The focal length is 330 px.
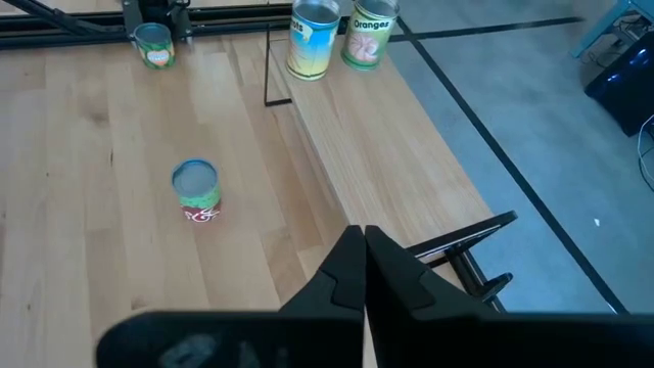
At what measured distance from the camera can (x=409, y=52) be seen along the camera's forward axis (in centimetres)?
232.2

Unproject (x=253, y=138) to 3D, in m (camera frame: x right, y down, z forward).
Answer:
(-0.133, -0.081, 0.614)

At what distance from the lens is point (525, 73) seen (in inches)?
96.78

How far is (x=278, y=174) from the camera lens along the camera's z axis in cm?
58.3

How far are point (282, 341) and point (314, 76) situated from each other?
0.50 meters

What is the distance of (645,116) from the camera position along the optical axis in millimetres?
2159

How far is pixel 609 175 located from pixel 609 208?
0.27 m

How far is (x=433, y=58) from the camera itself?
2339 mm

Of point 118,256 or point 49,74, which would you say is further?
point 49,74

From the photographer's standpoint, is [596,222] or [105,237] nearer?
[105,237]

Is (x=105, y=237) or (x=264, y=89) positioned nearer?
(x=105, y=237)

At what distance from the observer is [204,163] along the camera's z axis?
477mm

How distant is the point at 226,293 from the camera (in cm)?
46.6

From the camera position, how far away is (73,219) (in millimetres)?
479

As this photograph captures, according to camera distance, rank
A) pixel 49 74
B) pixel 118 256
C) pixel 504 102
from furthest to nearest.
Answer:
pixel 504 102 > pixel 49 74 > pixel 118 256

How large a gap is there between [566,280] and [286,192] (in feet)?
5.48

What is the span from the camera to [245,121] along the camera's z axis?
63.2cm

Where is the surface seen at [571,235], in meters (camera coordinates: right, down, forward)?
(1.309, 0.284, 1.732)

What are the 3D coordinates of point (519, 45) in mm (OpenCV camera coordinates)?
(1582, -1112, 2655)

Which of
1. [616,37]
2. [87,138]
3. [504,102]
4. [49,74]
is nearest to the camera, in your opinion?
[87,138]

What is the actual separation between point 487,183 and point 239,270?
5.527 ft

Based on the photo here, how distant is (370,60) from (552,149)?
2048mm

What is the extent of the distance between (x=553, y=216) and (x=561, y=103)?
1034 mm
